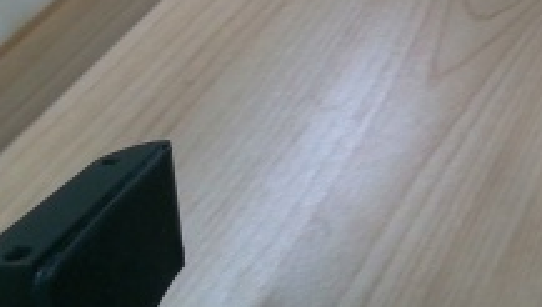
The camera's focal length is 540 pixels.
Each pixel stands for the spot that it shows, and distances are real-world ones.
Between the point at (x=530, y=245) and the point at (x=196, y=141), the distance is 0.096 metres.
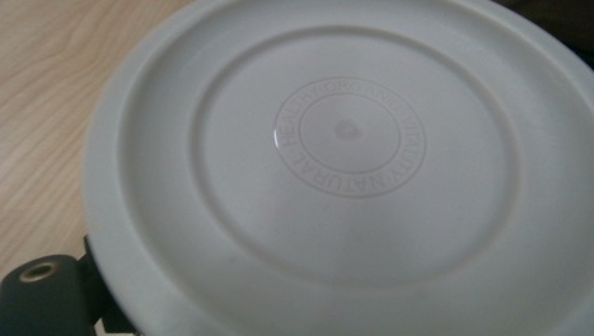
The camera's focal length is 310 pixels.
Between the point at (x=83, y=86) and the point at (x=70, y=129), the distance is 0.032 metres.
